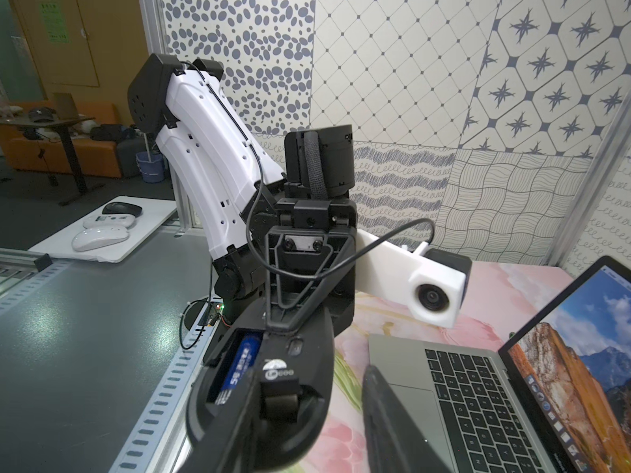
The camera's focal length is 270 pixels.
What's the camera's distance to the point at (280,379)? Tell me briefly. That's 10.3 centimeters.
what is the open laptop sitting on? it's sitting on a pink patterned tabletop.
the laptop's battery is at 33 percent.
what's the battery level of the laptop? the laptop's battery is at 33 percent.
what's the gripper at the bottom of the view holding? nothing that i can see
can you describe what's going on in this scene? a black and white robot arm stands at a workstation, with an open laptop on a pink patterned surface to the right. behind it are panels covered in different patterns, and off to the left there's a white board with a couple of mouse-like items on it. further back on the left there's an orange sofa and a table.
